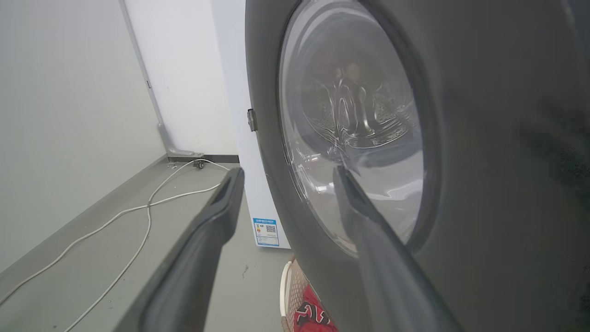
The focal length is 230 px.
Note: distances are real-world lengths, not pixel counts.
How far off is the point at [189, 47] from the point at [117, 164]?
About 621 millimetres, straight-line.
Which one's nearer, the point at [117, 164] or the point at [191, 162]?
Closer: the point at [117, 164]
I'm wondering how far the point at [144, 136] is from the point at [173, 161].
Best guess: 237 millimetres.
whats closer to the camera the point at [144, 136] or the point at [45, 95]
The point at [45, 95] is closer.
